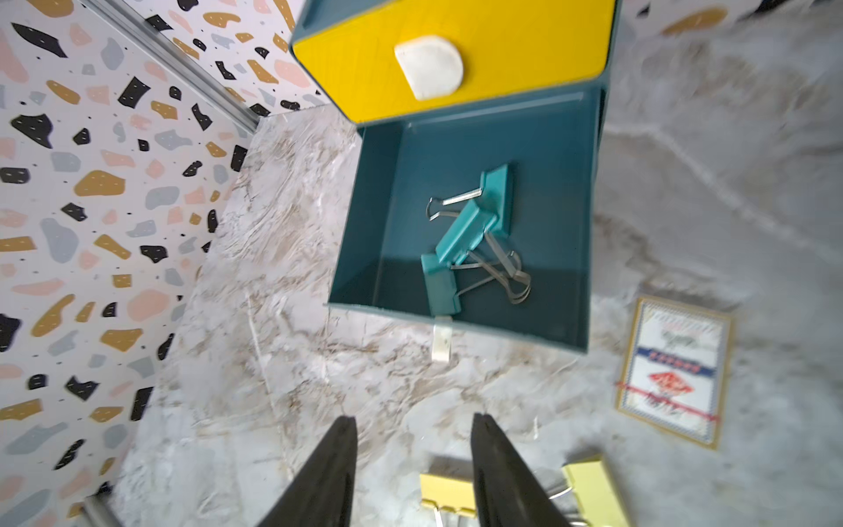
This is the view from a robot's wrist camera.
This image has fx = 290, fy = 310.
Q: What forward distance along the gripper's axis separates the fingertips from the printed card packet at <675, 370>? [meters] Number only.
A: 0.100
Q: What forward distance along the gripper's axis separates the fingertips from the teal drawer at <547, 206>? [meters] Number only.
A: 0.170
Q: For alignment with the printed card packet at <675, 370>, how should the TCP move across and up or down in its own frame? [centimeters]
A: right 19.1, down 7.6
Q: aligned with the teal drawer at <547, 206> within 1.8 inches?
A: No.
